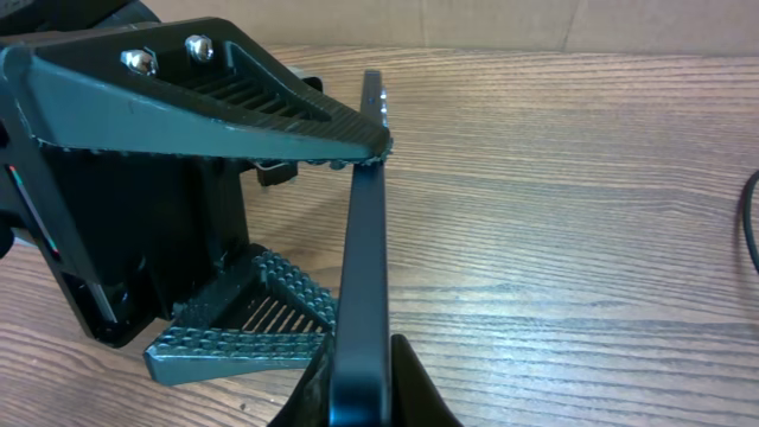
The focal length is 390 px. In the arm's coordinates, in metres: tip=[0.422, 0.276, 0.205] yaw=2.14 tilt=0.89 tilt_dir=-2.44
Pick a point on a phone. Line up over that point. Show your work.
Phone: pixel (362, 272)
Spot straight below the gripper: (375, 353)
Offset right in the image: about 0.003 m
Offset up in the image: about 0.011 m
Image right, in the arm's axes = (cos(yaw), sin(yaw)) = (cos(2.14), sin(2.14)) = (-0.539, 0.842)
Image up, in the arm's axes = (-sin(yaw), cos(yaw)) = (-0.842, -0.539)
Move = offset right * image right + offset up * image up = 0.003 * (-0.539, 0.842) + 0.011 * (-0.842, -0.539) = (-0.011, -0.003) m
Goal = tip + move = (0.422, 0.276) + (-0.011, -0.003) = (0.411, 0.273) m
Length of the move = sqrt((-0.011)^2 + (-0.003)^2) = 0.011 m
Lined up already (within 0.02 m)? 0.011 < 0.02, so yes
